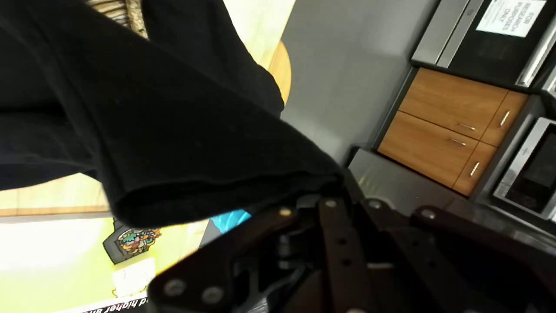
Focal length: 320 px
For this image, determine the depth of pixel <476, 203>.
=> 2.01 m.
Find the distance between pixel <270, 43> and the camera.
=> 0.43 m.
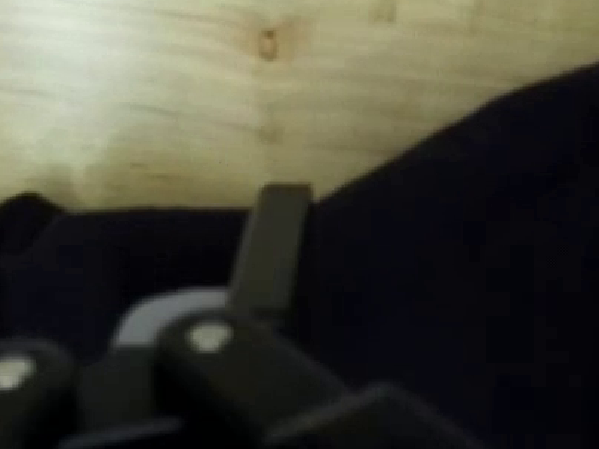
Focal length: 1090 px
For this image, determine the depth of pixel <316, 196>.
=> 0.22 m.
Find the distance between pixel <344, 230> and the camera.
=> 0.20 m.
